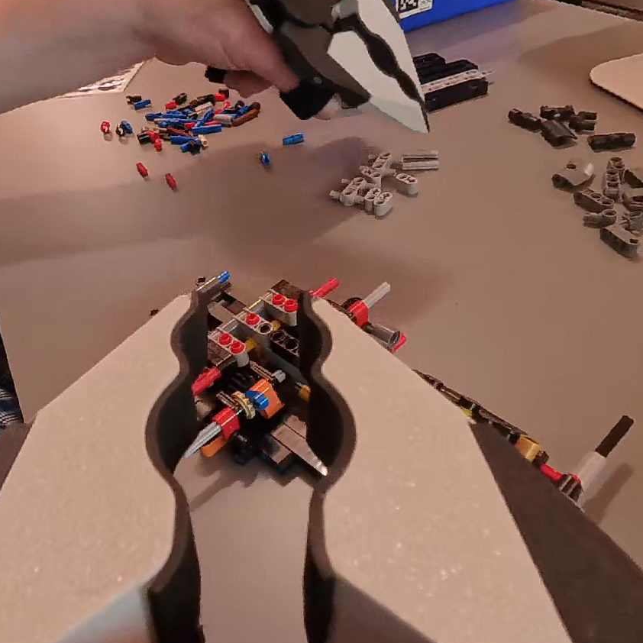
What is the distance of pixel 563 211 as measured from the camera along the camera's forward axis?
37.9cm

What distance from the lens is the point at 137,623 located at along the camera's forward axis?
64mm

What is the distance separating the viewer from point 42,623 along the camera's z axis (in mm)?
60

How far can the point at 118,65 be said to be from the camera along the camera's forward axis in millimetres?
392
